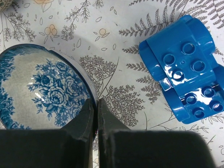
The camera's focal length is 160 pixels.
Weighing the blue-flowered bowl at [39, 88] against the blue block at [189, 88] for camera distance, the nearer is the blue block.
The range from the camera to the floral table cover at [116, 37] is 17 centimetres.
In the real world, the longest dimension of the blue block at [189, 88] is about 9 centimetres.
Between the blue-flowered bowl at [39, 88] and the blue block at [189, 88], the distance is 15 centimetres.
